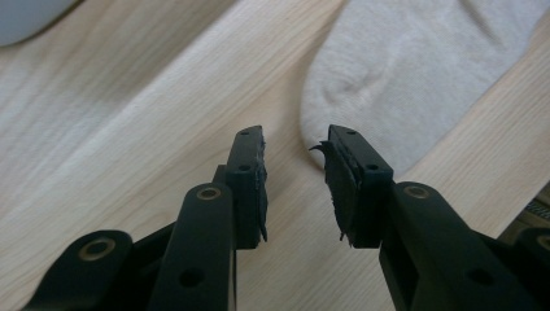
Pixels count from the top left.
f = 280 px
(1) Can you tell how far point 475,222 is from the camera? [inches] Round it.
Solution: 6 inches
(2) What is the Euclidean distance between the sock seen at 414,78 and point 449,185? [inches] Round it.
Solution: 2 inches
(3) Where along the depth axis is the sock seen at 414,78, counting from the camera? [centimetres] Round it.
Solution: 14 centimetres
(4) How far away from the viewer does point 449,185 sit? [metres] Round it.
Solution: 0.14 metres
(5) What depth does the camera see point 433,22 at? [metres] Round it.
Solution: 0.14 metres
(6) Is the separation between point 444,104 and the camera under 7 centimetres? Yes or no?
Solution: No
